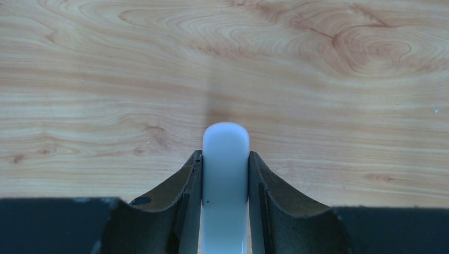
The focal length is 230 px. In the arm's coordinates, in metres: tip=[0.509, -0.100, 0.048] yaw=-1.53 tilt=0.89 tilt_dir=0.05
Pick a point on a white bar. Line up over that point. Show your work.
White bar: pixel (225, 174)
Spot straight below the gripper: (226, 155)
Error right in the picture ~ 0.000 m
Error up in the picture ~ -0.009 m
Picture right, in the arm's axes = (cos(yaw), sin(yaw)) = (cos(-1.53), sin(-1.53)) = (0.041, -0.999)
Picture up, in the arm's axes = (-sin(yaw), cos(yaw)) = (0.999, 0.041)
Move = error right * picture right + error up * picture up = 0.000 * (0.041, -0.999) + (-0.009) * (0.999, 0.041) = (-0.009, 0.000) m
Target = tip + move = (0.509, -0.100) + (-0.009, 0.000) = (0.500, -0.100) m
Length of the move = sqrt((-0.009)**2 + 0.000**2) = 0.009 m
Lined up before the move (within 0.02 m)? 0.009 < 0.02, so yes
